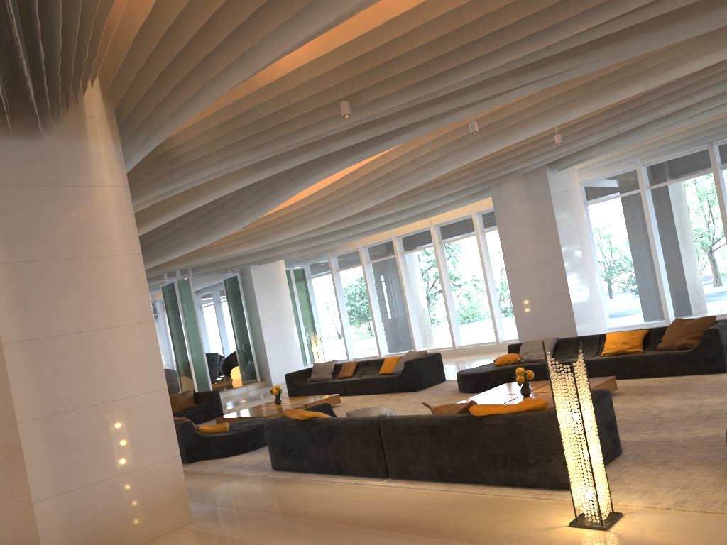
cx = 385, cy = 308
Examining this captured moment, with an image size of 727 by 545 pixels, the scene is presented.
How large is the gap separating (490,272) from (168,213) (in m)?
8.62

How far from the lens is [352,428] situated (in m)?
6.12

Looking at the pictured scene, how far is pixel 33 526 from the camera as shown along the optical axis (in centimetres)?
489

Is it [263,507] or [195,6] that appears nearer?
[195,6]

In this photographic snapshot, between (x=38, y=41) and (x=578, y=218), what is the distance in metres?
10.1

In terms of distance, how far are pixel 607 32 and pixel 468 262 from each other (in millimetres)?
10966

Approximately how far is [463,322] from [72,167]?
12200 mm

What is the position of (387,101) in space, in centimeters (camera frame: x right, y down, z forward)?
(3, -202, 612)

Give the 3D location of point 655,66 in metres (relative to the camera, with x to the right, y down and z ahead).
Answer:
(3.02, -2.71, 7.03)

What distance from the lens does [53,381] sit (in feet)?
16.6

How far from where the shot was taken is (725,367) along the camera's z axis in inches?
306

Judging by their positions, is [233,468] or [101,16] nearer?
[101,16]

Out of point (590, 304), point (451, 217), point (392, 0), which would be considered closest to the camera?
point (392, 0)

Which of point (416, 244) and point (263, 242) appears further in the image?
point (416, 244)

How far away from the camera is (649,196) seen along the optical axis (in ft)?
42.3

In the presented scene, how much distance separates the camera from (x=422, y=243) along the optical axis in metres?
17.1

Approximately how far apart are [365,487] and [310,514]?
68 centimetres

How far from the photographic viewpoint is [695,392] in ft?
23.3

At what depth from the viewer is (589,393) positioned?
4.02 metres

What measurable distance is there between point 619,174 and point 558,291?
3.45 m

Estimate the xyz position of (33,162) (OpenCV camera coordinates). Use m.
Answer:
(-2.90, -1.21, 5.18)

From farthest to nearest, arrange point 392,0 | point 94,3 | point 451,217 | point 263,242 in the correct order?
point 451,217, point 263,242, point 392,0, point 94,3

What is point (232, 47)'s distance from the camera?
4.59m
